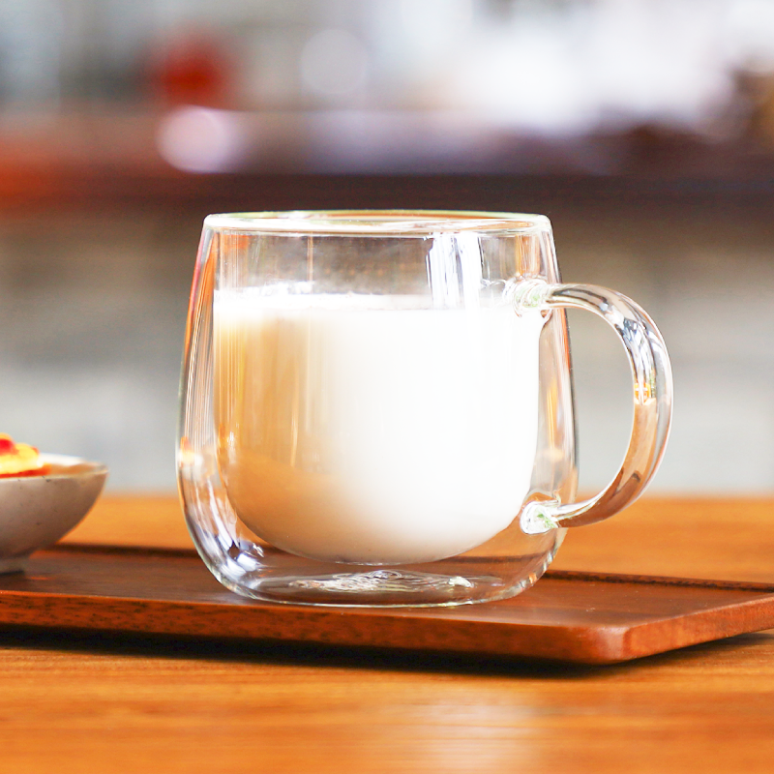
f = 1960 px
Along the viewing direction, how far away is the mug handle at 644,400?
479 mm.
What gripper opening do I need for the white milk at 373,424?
78 mm.
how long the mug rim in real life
86 mm.
